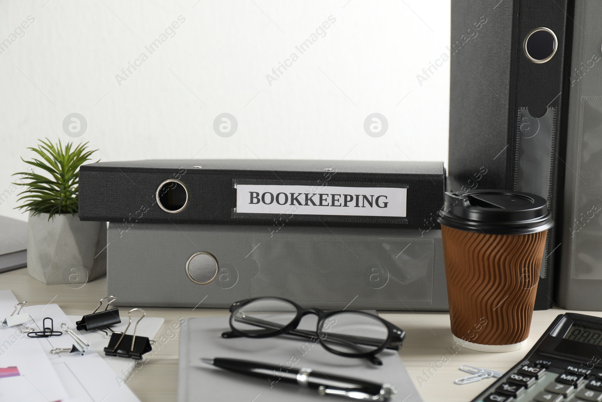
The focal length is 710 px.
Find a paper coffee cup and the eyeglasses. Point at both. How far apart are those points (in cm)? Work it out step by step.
Paper coffee cup: pixel (492, 265), depth ~ 53.2 cm
Eyeglasses: pixel (326, 331), depth ~ 54.7 cm
Offset across the image ~ 13.6 cm
Depth offset = 54.7 - 53.2 = 1.5 cm
Total distance = sqrt(offset across the image**2 + depth offset**2) = sqrt(13.6**2 + 1.5**2) = 13.7 cm
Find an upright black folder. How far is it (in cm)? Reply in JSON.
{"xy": [262, 193], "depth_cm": 61.9}
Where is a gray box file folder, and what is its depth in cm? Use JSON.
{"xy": [275, 266], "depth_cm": 62.9}
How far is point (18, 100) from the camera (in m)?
0.862
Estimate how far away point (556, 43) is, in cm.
59.2
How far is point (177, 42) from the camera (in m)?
0.921
